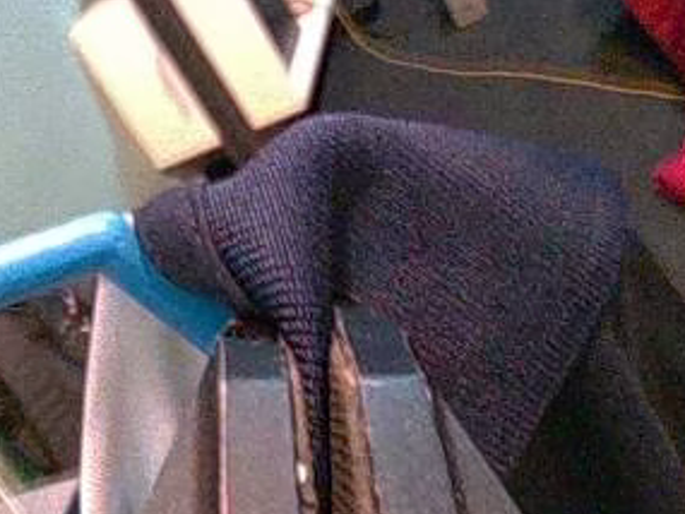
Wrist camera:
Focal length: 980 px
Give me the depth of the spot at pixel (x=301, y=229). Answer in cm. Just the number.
10.1
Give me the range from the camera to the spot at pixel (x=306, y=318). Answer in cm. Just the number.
9.4
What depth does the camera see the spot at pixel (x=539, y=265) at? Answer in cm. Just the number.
11.3
